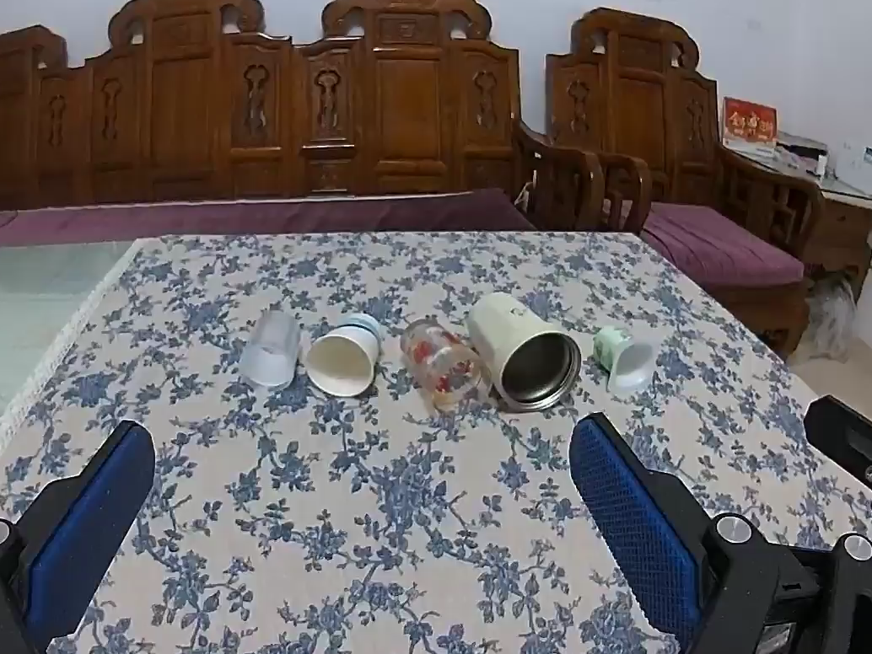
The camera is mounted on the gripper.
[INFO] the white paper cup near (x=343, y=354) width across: 0.09 m.
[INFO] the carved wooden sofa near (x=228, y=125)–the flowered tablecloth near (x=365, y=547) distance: 1.41 m.
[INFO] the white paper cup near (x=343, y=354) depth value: 0.52 m.
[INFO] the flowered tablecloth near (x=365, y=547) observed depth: 0.36 m.
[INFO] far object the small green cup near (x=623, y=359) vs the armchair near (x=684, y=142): The armchair.
